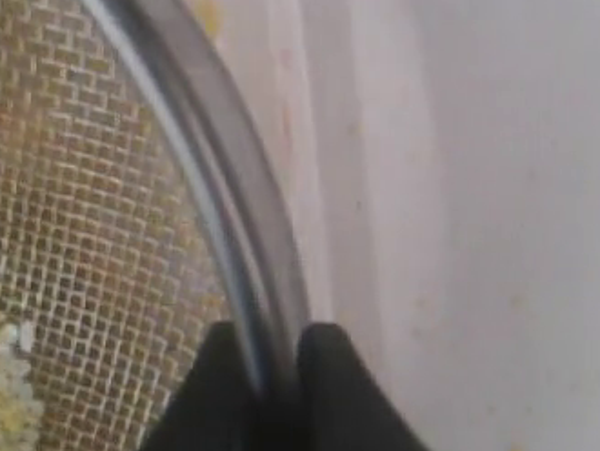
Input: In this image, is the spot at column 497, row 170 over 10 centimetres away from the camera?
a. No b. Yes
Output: b
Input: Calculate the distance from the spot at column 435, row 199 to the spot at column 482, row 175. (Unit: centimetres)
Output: 1.0 centimetres.
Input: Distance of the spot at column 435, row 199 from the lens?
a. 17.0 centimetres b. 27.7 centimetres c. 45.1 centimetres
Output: a
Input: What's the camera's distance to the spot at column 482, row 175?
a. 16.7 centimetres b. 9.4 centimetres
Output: a
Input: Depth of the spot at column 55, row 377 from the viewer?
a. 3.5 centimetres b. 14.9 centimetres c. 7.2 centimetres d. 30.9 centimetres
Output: b
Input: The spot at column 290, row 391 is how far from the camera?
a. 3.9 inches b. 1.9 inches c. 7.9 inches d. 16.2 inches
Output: a
